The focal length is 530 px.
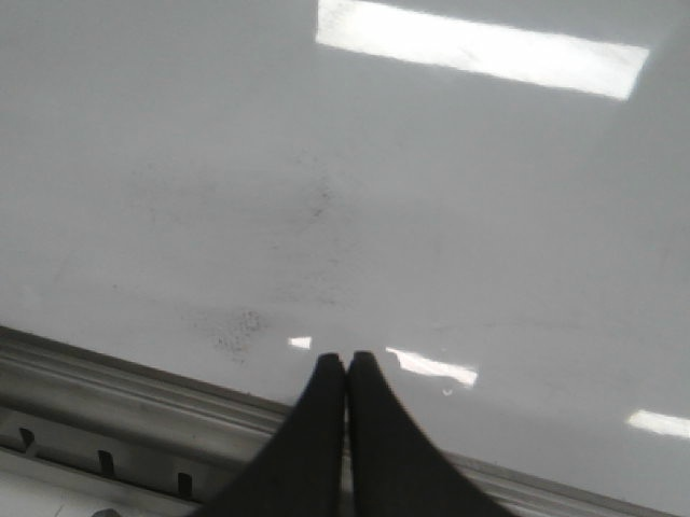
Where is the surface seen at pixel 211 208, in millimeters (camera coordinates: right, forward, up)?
(-42, 160, 12)

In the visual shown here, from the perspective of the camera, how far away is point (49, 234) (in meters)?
0.160

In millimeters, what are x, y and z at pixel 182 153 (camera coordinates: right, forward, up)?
(-51, 161, 29)

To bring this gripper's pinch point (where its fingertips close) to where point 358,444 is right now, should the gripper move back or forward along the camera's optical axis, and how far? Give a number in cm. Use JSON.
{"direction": "back", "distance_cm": 3.8}

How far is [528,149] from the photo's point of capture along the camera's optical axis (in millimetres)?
159

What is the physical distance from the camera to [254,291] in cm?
15.8

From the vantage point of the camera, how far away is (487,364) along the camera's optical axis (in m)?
0.156

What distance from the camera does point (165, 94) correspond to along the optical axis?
16.2 cm

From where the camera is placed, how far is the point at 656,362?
0.510 ft

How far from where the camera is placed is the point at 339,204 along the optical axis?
0.523 ft

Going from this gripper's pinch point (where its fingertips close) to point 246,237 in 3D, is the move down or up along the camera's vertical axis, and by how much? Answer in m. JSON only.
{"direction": "up", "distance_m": 0.035}

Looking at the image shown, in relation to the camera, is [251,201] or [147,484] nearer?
[251,201]

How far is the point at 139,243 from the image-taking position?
0.523 ft

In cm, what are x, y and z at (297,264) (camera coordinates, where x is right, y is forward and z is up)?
(-1.6, 15.8, -0.5)

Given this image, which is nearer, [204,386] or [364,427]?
[364,427]

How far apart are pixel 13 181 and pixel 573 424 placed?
0.182 meters

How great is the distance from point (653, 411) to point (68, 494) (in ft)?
0.903

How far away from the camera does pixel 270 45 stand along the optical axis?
16.2 centimetres

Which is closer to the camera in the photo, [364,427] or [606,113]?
[364,427]

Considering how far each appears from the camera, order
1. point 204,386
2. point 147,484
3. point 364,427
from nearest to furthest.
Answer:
point 364,427 < point 204,386 < point 147,484

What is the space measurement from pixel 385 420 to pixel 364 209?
0.084 m

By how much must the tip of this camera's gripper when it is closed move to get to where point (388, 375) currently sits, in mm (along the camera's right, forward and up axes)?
(11, 41, -6)

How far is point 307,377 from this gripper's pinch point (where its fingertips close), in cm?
4.2

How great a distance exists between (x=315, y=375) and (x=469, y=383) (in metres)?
0.071

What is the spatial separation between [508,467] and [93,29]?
0.181 m

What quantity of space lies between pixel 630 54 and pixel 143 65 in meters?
0.147

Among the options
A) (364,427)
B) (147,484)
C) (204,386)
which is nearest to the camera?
(364,427)
